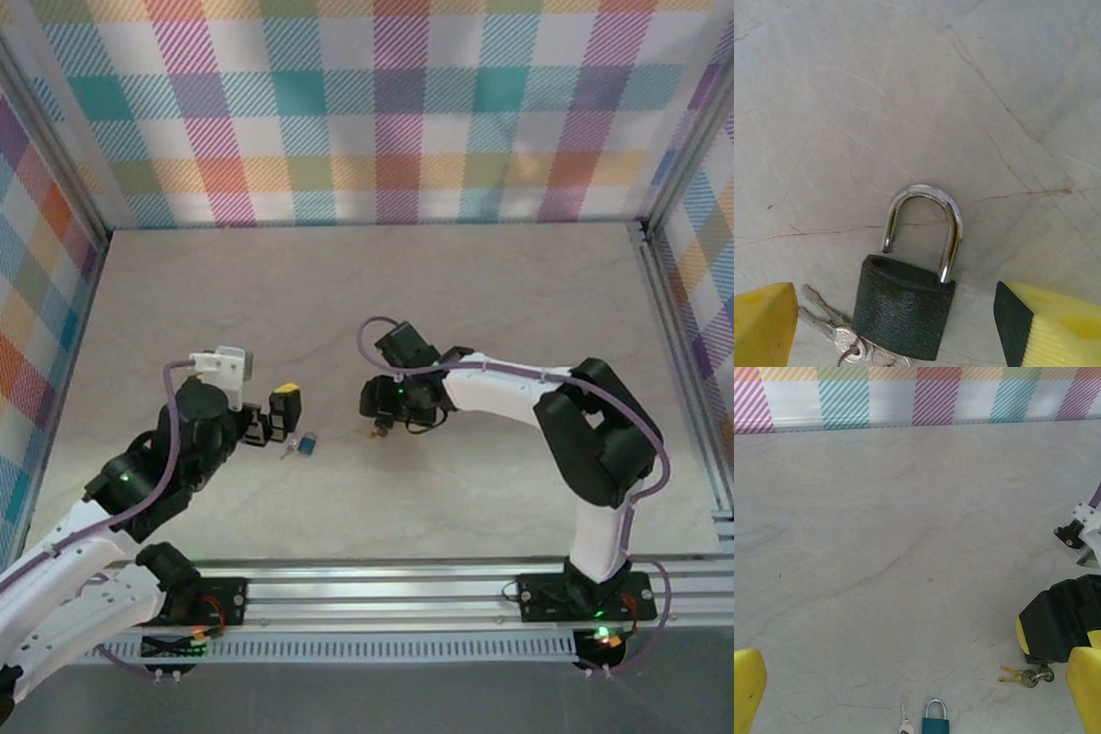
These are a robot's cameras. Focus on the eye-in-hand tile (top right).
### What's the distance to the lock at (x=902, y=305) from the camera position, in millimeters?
Looks like 94mm.

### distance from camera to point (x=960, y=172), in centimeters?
Estimated at 9.6cm.

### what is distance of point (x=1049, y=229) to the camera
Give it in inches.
Roughly 3.6in.

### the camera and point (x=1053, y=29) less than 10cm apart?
yes

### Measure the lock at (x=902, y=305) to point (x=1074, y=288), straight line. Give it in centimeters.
Approximately 5.2cm.

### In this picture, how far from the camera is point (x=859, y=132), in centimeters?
10.3cm, roughly.

